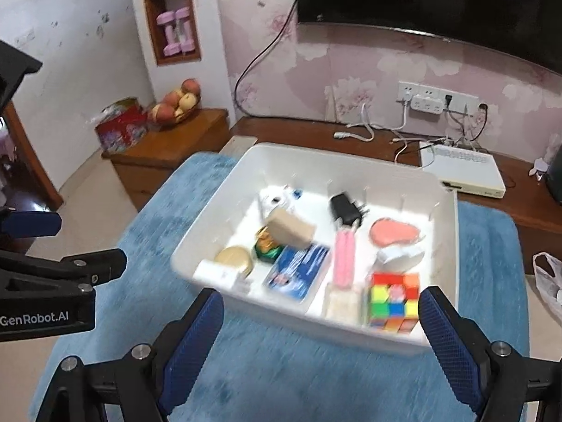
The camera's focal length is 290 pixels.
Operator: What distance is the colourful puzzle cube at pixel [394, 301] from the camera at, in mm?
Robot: approximately 284 mm
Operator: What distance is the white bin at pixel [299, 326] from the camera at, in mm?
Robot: approximately 287 mm
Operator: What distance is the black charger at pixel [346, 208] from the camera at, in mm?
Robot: approximately 416 mm
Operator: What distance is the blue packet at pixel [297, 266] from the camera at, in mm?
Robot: approximately 340 mm
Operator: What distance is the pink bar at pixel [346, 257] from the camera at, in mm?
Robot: approximately 367 mm
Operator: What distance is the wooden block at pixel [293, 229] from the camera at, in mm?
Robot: approximately 330 mm
